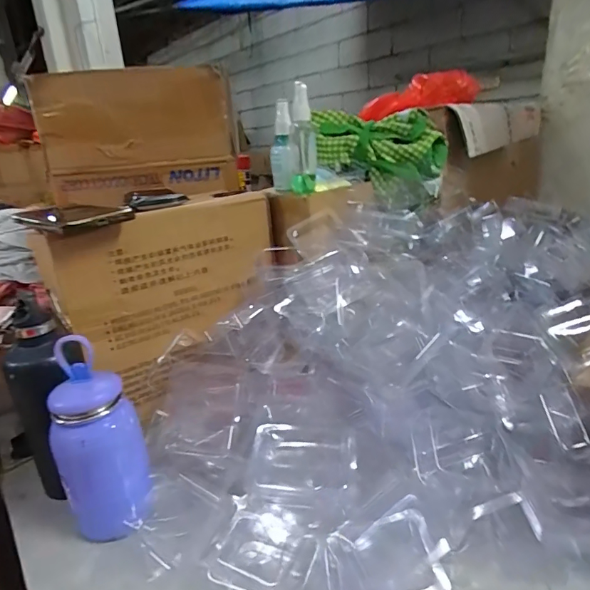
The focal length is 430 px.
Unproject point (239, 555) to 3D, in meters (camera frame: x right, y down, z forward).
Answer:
(-0.047, 0.221, 0.361)

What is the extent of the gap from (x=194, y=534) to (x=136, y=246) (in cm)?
31.4

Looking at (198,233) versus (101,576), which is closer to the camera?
(101,576)

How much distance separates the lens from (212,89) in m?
0.70

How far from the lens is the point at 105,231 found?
1.569ft

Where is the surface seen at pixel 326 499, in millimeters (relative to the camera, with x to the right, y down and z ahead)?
(29, 185, 384)

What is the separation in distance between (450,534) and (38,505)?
0.41 metres

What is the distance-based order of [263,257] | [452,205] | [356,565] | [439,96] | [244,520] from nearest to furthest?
[356,565]
[244,520]
[263,257]
[452,205]
[439,96]

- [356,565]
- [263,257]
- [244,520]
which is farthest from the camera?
[263,257]

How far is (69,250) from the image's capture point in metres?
0.46

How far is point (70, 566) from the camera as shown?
1.236 feet

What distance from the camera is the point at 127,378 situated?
0.54 metres

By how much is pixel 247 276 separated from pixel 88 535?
0.35 meters

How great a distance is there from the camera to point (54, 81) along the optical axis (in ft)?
2.35

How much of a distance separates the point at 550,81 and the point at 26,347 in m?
1.02

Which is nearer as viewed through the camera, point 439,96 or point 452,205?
point 452,205

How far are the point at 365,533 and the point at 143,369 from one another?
1.094ft

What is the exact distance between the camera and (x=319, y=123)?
691mm

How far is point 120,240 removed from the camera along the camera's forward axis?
491mm

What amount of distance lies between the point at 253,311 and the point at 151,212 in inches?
6.93

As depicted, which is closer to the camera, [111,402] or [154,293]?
[111,402]

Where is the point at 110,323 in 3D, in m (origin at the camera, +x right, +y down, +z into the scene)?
(-0.221, 0.034, 0.507)

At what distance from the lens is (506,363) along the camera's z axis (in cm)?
42.5
